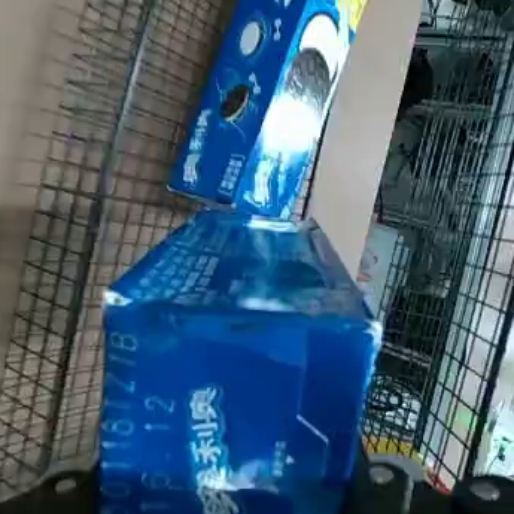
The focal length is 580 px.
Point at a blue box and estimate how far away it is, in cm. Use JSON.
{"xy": [271, 82], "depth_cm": 32.9}
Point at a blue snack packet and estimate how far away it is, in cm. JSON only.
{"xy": [225, 394], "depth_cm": 8.9}
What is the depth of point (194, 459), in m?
0.09
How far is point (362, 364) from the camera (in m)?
0.09
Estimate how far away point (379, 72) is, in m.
0.58
